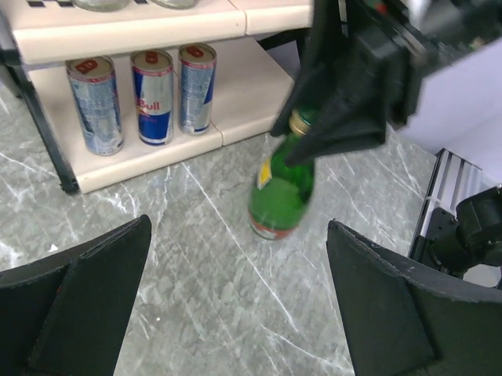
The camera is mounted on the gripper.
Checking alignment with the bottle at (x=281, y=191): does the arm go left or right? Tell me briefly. Right, no doubt.
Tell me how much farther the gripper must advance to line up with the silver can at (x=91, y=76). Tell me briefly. 23.2 centimeters ahead.
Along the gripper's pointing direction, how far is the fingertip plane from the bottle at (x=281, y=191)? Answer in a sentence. That'd be 10.6 centimeters.
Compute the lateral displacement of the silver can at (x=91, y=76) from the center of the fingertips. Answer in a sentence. It's 17.5 centimeters left.
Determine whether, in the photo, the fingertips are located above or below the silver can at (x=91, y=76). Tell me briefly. The fingertips appear below the silver can at (x=91, y=76) in the photo.
